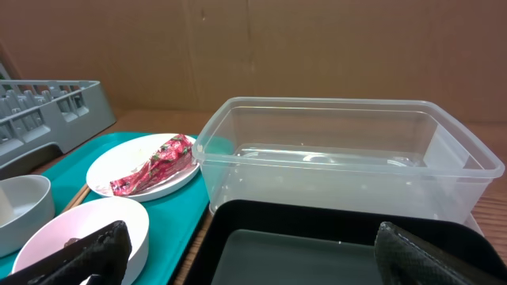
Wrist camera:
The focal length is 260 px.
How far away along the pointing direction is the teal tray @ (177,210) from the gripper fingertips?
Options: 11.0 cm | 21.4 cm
21.4 cm

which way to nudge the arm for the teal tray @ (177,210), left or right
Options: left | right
left

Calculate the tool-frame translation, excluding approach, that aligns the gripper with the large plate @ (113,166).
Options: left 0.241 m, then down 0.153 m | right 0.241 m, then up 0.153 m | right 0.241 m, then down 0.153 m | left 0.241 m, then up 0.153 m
left 0.241 m, then down 0.153 m

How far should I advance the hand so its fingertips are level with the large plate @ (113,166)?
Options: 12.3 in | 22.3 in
12.3 in

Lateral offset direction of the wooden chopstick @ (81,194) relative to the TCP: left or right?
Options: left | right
left

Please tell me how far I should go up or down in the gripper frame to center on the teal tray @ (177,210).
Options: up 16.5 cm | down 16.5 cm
down 16.5 cm

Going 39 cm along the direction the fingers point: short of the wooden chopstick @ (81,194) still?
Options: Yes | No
No

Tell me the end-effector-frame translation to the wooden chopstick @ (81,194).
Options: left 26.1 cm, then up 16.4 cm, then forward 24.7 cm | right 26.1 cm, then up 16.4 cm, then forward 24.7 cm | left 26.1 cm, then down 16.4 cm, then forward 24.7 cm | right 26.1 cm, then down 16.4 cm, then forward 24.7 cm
left 26.1 cm, then down 16.4 cm, then forward 24.7 cm

